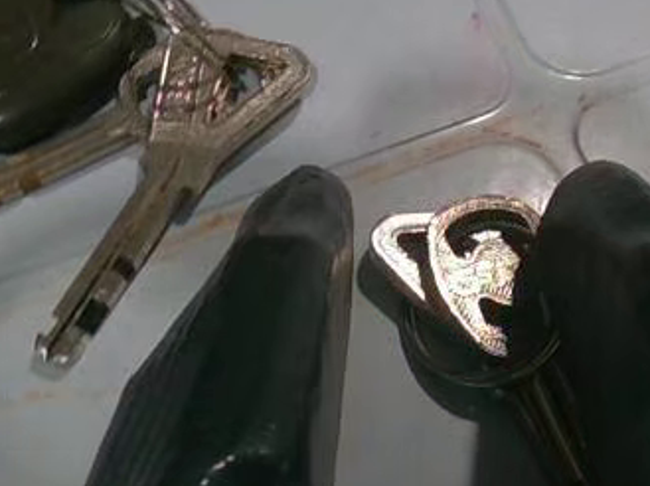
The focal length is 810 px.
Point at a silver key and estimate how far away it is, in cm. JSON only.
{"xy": [194, 141], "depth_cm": 11.4}
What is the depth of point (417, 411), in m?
0.099
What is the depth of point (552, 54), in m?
0.134
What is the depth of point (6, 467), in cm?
9.4
